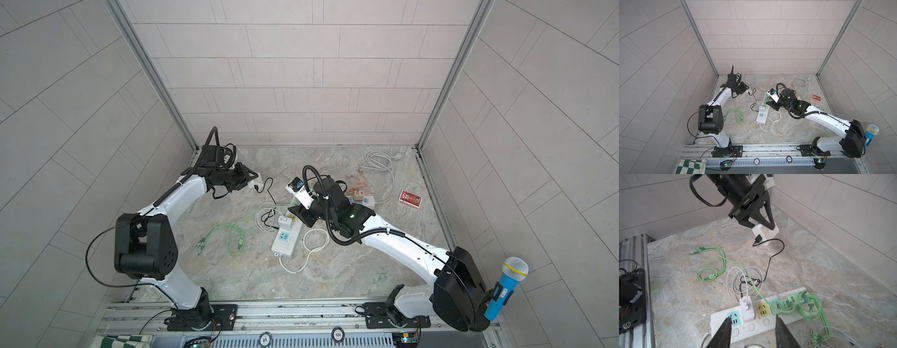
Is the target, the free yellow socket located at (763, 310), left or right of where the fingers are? Right.
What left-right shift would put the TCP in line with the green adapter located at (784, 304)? 3.2 inches to the right.
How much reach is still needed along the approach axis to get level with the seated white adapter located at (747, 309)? About 4.0 inches.
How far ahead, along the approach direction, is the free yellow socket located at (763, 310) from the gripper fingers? About 5.4 inches.
